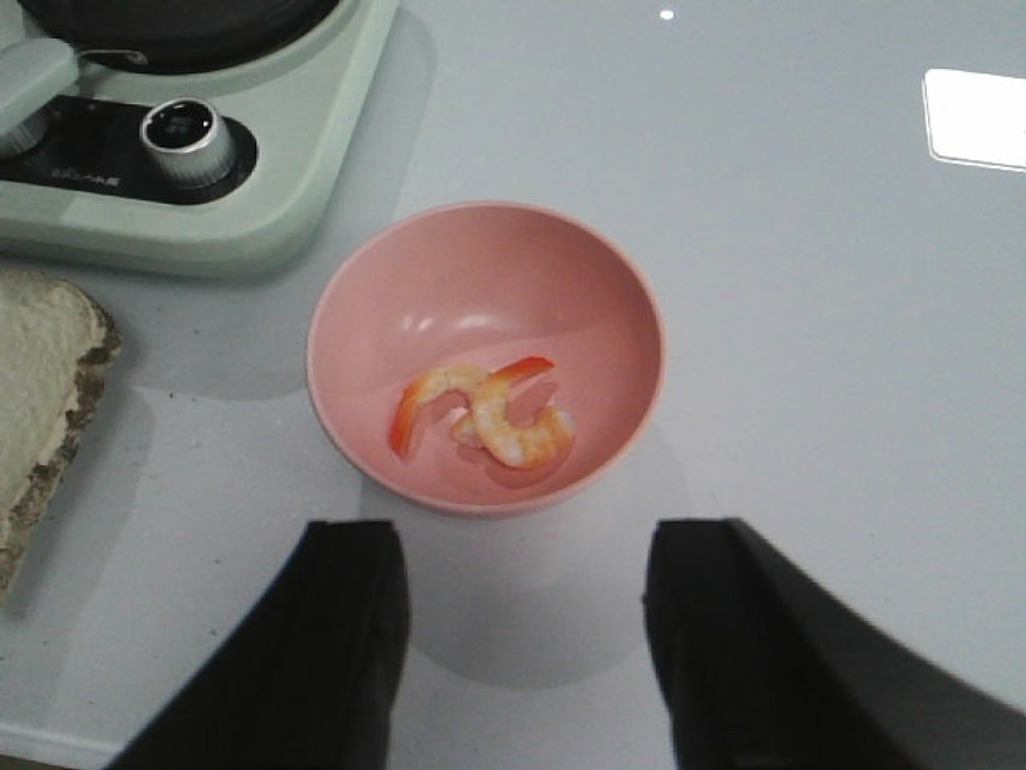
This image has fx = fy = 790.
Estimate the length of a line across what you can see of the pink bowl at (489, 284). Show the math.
True span ≈ 13.0 cm
Opposite edges: (308, 359), (662, 359)
Span in the image = 662 - 308 = 354 px
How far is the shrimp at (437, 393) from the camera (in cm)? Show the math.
True span ≈ 4.7 cm
Opposite edges: (388, 437), (471, 364)
Span in the image = √((471 - 388)² + (437 - 364)²) = 111 px
Distance = focal length × true span / span in the image = 790 × 4.7 / 111 = 33.5 cm
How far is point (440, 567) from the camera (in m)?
0.312
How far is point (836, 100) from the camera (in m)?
0.436
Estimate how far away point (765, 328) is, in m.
0.364
